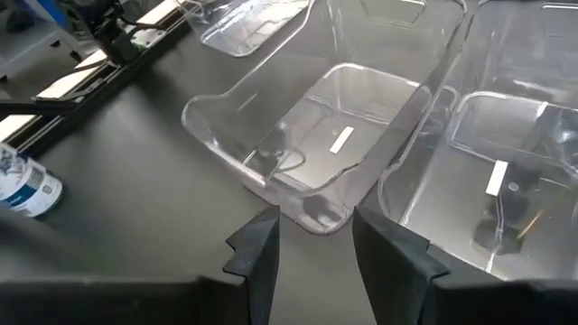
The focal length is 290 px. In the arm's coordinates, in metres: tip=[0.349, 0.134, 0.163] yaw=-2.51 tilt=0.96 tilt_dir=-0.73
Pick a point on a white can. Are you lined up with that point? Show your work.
White can: pixel (31, 189)
Spot straight below the gripper: (362, 291)
Gap right in the picture ≈ -0.390 m
Gap up in the picture ≈ 0.128 m
Picture right, in the arm's axes = (cos(yaw), sin(yaw)) = (cos(-2.51), sin(-2.51)) = (-0.807, -0.590)
Picture up, in the arm's axes = (-sin(yaw), cos(yaw)) = (0.590, -0.807)
Move = gap right × picture right + gap up × picture up = -0.390 × (-0.807, -0.590) + 0.128 × (0.590, -0.807) = (0.390, 0.127) m
Target = tip + move = (0.349, 0.134) + (0.390, 0.127) = (0.739, 0.261) m
Distance to move = √(0.390² + 0.127²) = 0.410 m
Lined up (within 0.02 m)? 0.410 ≥ 0.02, so no
